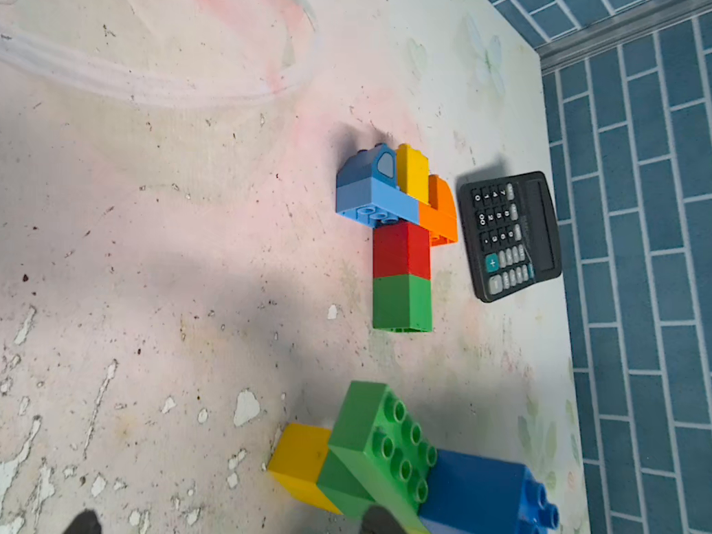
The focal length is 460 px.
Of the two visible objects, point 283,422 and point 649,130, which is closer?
point 283,422

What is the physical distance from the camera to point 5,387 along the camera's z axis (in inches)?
6.39

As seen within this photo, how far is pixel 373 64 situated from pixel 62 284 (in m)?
0.331

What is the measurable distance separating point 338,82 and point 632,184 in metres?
0.589

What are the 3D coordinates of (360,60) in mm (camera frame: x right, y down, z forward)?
(0, -165, 407)

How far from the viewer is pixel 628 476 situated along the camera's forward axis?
30.63 inches

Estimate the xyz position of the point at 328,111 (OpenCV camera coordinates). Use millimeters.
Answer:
(-24, -112, 363)

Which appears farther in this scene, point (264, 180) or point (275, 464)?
point (264, 180)

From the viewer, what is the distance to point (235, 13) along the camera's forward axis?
29.1 centimetres

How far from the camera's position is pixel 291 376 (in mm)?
300

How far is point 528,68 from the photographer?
0.774 m

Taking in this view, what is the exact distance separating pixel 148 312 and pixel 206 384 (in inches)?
2.04

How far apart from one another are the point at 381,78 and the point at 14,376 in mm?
372

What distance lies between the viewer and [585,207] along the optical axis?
836 millimetres

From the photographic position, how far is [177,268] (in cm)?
23.7

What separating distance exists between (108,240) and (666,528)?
0.819 meters

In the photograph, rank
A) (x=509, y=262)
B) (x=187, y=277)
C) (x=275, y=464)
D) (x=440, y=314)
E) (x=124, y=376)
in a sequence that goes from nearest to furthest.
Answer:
(x=124, y=376)
(x=187, y=277)
(x=275, y=464)
(x=440, y=314)
(x=509, y=262)

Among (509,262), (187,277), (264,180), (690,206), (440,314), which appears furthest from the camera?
(690,206)

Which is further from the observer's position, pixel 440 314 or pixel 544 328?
pixel 544 328

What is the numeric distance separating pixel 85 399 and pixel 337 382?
182mm

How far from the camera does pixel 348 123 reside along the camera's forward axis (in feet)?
1.256

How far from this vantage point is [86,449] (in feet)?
0.617

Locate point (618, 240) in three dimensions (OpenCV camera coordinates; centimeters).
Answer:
(36.7, -3.8, 81.1)
